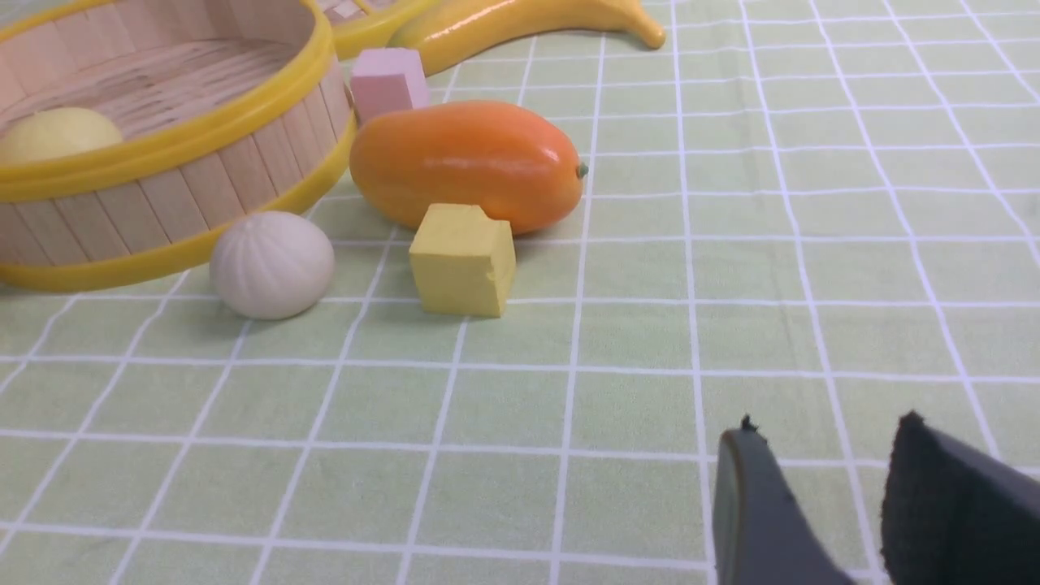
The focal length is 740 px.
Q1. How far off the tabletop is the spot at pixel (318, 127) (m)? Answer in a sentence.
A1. It's 0.034 metres up.

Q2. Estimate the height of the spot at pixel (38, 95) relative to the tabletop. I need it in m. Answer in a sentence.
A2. Its height is 0.032 metres.

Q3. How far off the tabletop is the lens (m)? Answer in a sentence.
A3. The camera is at 0.227 metres.

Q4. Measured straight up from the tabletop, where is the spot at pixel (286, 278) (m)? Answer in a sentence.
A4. It's 0.024 metres up.

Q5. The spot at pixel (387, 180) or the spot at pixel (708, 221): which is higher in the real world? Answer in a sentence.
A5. The spot at pixel (387, 180) is higher.

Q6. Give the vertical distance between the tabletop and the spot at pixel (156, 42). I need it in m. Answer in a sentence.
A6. It's 0.035 metres up.

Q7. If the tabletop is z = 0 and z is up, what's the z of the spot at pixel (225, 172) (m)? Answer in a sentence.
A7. It's 0.041 metres up.

